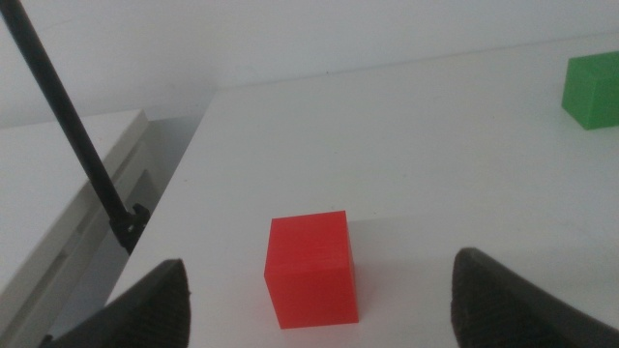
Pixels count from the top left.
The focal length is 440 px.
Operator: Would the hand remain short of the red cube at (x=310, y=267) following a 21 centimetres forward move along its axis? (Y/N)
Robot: N.
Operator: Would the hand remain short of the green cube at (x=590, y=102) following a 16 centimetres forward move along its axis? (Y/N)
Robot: Y.
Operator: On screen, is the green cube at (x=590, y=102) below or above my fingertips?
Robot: Above.
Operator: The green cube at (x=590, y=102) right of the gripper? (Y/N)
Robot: Y.
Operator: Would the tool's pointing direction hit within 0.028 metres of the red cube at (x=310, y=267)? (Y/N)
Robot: N.
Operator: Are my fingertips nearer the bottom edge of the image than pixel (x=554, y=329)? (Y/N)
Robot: N.
